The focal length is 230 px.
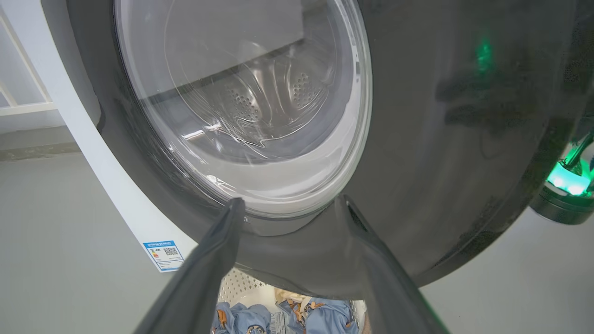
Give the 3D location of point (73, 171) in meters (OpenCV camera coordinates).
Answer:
(-0.973, 0.040, 0.959)

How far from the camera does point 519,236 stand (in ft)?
2.00

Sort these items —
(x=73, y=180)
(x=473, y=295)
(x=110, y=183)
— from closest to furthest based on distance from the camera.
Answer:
(x=110, y=183) < (x=473, y=295) < (x=73, y=180)

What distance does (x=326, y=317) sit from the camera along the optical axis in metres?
0.39

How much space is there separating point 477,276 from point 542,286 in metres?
0.14

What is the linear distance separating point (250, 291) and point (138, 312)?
0.24 meters

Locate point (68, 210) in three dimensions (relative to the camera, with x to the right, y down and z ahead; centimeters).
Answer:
(-78.0, 16.7, 74.9)

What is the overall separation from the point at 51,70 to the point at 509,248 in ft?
3.27

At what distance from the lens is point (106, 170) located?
37.1cm

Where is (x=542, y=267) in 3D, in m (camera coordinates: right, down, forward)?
(0.603, 0.259, 0.525)

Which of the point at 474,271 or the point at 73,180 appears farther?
the point at 73,180

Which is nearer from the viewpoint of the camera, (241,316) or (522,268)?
(241,316)

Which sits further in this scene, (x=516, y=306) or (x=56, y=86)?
(x=516, y=306)

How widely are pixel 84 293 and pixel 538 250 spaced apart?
3.736 feet

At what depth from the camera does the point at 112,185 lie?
1.270 feet

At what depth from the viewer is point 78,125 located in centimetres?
32.6

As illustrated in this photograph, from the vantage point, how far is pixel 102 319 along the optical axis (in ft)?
1.51

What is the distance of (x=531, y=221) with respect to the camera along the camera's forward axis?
65.3cm

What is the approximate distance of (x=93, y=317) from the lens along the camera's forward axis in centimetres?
46.5

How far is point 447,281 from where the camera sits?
1.688 feet

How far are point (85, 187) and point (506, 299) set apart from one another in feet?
4.41

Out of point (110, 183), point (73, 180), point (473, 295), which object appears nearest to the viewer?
point (110, 183)

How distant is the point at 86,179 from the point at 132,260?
0.57 m
